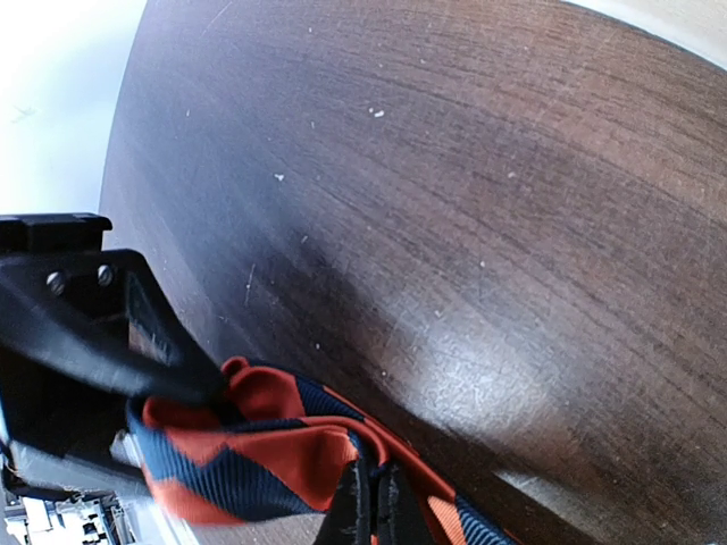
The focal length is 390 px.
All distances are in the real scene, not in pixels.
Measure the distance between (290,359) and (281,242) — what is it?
0.132 ft

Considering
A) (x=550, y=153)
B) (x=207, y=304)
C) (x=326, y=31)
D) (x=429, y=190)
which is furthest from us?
(x=207, y=304)

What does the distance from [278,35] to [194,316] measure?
0.468ft

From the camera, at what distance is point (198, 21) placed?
8.18 inches

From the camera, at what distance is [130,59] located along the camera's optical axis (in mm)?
399

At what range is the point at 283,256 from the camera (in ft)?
0.426

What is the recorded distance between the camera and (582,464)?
0.063 metres

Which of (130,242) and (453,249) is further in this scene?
(130,242)

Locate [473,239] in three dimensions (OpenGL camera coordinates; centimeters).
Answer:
(2.2, 0.7, -8.1)

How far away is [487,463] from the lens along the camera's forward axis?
7.8 cm

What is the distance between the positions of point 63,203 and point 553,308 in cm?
67.0

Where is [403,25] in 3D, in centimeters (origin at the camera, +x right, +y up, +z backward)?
(1.0, 6.8, -9.2)

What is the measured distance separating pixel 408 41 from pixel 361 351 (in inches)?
3.38

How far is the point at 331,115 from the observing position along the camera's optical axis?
0.112m

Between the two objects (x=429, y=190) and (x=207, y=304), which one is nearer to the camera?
(x=429, y=190)

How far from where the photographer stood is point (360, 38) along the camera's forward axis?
0.338 feet

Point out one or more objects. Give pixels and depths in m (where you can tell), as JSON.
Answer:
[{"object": "tie", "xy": [261, 454]}, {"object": "table", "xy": [454, 227], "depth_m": 0.084}]

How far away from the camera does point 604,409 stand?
0.061 metres
